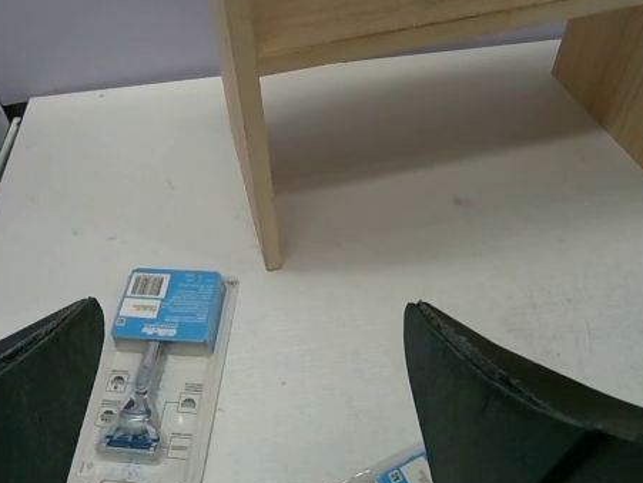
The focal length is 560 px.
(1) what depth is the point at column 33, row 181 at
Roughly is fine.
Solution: About 59 centimeters
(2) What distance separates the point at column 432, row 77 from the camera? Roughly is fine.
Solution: About 68 centimeters
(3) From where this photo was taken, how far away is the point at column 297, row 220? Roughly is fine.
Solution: About 54 centimeters
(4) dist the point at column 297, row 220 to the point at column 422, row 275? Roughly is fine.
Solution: About 13 centimeters
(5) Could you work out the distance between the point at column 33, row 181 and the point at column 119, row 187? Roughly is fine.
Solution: About 10 centimeters
